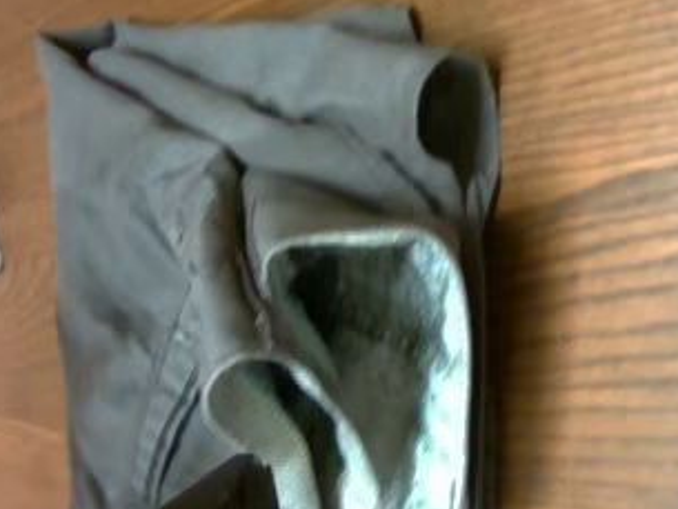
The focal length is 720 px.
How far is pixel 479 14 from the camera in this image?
24.0cm

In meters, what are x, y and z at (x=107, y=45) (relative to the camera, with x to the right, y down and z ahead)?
(-0.118, -0.110, 0.403)

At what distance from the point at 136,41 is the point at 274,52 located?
0.106 m

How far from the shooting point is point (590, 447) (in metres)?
0.240

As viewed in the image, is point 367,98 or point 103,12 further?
point 103,12

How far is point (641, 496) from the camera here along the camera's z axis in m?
0.229

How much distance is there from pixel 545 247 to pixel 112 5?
27.8 centimetres

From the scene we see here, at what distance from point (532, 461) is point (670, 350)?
73 millimetres

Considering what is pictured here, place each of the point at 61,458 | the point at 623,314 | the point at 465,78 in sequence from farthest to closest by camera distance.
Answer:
the point at 61,458 → the point at 465,78 → the point at 623,314

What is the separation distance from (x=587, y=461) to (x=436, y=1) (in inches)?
6.72

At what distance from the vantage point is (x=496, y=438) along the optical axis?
10.59 inches

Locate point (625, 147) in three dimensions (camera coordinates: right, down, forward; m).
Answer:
(0.088, -0.033, 0.210)

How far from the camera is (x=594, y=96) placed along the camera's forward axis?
214mm

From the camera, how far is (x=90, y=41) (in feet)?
1.338

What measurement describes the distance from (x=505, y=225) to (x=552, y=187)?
0.024 meters

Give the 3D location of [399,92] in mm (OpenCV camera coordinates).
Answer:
(22, -58, 256)

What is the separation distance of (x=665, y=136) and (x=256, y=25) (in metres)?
0.183

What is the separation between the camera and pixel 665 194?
0.669ft

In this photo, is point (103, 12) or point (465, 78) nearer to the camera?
point (465, 78)

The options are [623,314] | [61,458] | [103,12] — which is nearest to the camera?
[623,314]

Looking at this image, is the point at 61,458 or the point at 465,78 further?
the point at 61,458

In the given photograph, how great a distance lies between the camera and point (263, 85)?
32.2cm

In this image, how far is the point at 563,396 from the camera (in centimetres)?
24.4
